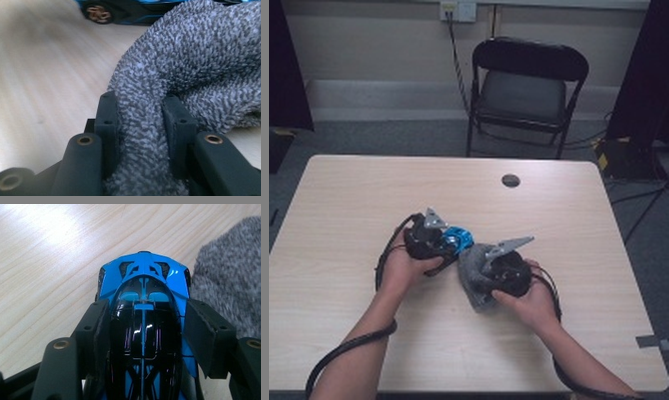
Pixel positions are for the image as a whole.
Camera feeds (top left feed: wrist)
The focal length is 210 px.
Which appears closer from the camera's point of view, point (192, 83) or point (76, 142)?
point (76, 142)

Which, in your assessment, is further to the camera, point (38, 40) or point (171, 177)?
point (38, 40)

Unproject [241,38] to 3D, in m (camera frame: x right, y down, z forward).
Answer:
(0.045, -0.024, 0.086)

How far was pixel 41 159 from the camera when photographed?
12.5 cm

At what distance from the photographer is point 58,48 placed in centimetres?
16.0

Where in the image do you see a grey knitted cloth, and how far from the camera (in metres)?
[220, 63], 0.089 metres

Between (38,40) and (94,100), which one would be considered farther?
(38,40)

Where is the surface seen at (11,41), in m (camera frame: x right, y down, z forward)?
(-0.103, -0.049, 0.170)

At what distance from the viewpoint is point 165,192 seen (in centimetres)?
7.3

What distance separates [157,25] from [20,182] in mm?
88

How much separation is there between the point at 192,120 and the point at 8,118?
0.416ft

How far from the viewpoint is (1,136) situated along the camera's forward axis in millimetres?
135

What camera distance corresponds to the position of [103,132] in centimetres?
7.2

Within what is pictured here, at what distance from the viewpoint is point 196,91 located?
0.319 ft

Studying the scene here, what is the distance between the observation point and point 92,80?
144 millimetres

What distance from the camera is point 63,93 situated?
5.61 inches

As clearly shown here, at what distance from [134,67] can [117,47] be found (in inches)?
2.50

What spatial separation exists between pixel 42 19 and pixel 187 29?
0.458 ft
